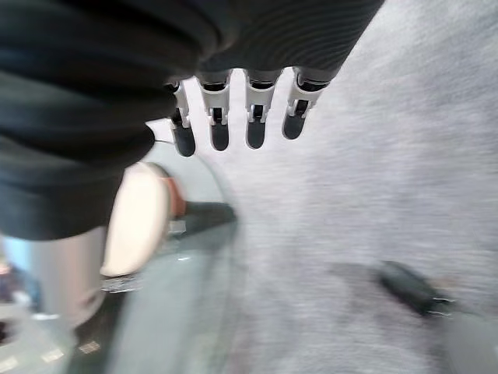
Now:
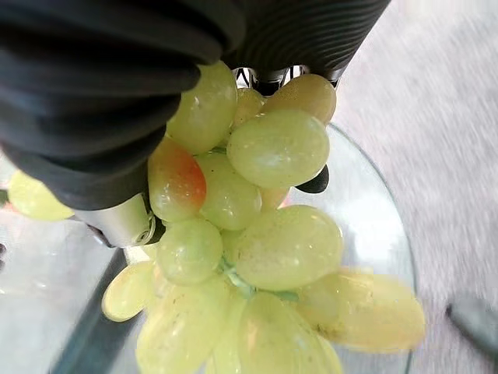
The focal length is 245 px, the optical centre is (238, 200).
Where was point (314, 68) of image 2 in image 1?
on the gripper
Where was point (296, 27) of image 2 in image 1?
on the gripper
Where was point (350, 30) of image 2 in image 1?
on the gripper
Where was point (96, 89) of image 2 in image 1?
on the gripper
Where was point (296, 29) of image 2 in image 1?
on the gripper
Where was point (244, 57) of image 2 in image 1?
on the gripper
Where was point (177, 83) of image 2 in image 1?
on the gripper
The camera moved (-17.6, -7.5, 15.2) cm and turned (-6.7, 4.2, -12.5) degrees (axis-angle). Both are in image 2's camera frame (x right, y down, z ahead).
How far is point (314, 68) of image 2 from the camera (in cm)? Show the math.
In image 1: it moves with the camera, so can't triangulate
Estimated depth ≈ 8.5 cm
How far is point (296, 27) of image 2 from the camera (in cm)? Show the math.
In image 1: it moves with the camera, so can't triangulate
Estimated depth ≈ 6.7 cm
